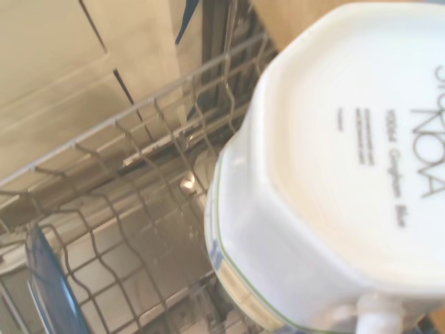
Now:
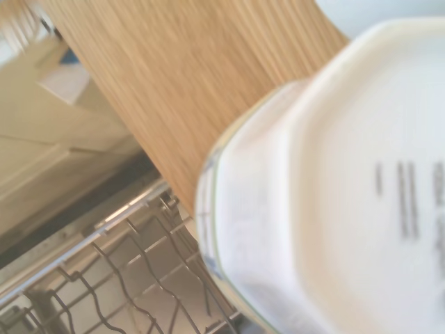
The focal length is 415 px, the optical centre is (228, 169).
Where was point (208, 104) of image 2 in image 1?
out of view
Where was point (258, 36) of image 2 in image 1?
out of view
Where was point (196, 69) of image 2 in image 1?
out of view
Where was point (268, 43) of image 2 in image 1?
out of view
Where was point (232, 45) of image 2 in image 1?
out of view
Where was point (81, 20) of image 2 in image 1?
out of view
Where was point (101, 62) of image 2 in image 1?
out of view
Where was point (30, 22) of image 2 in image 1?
out of view
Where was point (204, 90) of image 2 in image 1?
out of view
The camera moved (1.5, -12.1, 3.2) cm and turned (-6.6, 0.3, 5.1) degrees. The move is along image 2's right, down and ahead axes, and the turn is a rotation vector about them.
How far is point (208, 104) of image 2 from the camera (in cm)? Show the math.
In image 1: out of view, so can't triangulate
Estimated depth ≈ 14.7 cm
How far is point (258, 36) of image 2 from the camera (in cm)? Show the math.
In image 1: out of view, so can't triangulate
Estimated depth ≈ 14.8 cm
